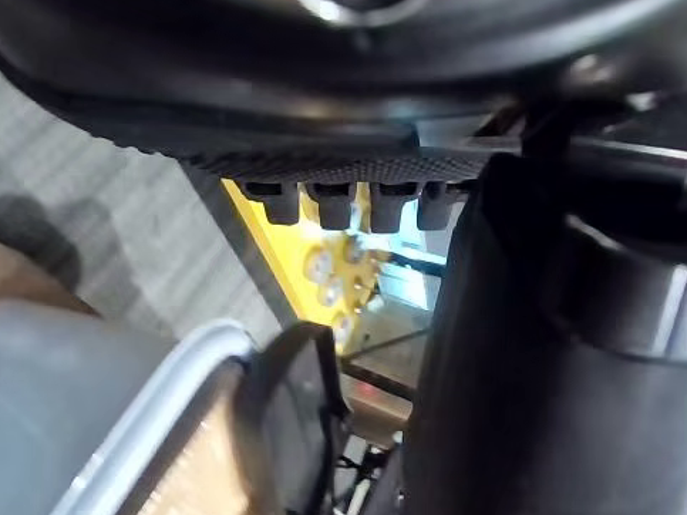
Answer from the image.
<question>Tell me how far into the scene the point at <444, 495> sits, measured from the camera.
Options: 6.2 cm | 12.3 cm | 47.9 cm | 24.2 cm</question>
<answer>6.2 cm</answer>
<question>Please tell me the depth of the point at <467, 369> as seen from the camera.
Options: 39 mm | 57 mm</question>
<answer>57 mm</answer>
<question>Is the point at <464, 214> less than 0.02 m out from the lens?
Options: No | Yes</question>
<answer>No</answer>
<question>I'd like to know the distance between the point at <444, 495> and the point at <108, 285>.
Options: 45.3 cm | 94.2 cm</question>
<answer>94.2 cm</answer>
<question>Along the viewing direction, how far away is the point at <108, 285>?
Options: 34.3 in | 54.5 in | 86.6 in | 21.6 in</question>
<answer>34.3 in</answer>
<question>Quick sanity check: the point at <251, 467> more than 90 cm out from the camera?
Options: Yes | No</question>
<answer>No</answer>
